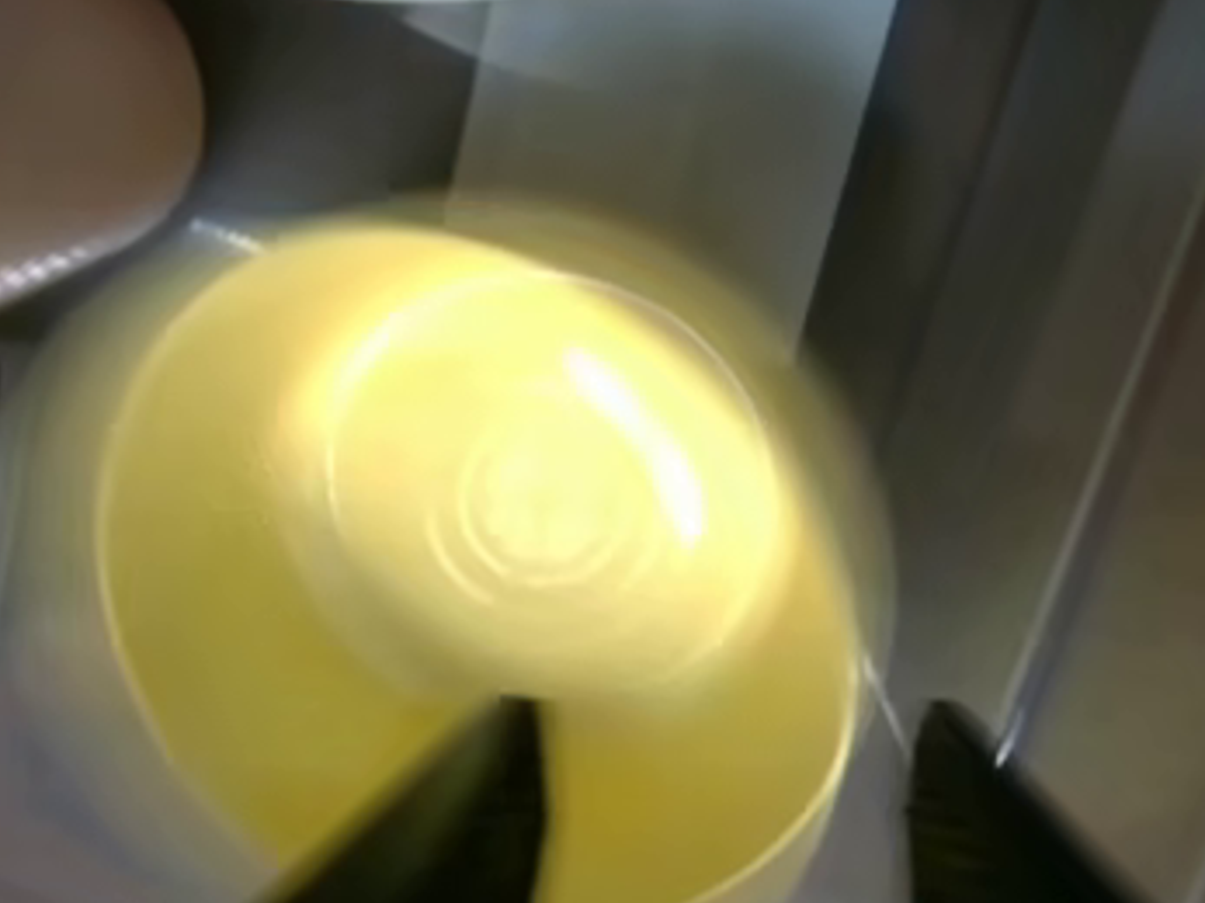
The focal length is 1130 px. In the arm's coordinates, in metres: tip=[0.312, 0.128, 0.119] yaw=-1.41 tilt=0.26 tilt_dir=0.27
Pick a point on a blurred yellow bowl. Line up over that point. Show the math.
Blurred yellow bowl: pixel (480, 522)
Where the gripper would land: (733, 478)
Error right in the picture ≈ -0.045 m
Error up in the picture ≈ -0.009 m
Picture right, in the arm's axes = (cos(yaw), sin(yaw)) = (cos(-1.41), sin(-1.41)) = (0.160, -0.987)
Picture up, in the arm's axes = (-sin(yaw), cos(yaw)) = (0.987, 0.160)
Move = error right * picture right + error up * picture up = -0.045 * (0.160, -0.987) + (-0.009) * (0.987, 0.160) = (-0.016, 0.043) m
New position = tip + move = (0.312, 0.128) + (-0.016, 0.043) = (0.296, 0.171) m
Length of the move = sqrt((-0.016)^2 + 0.043^2) = 0.046 m
Already lined up (within 0.02 m)? 0.046 >= 0.02, so no
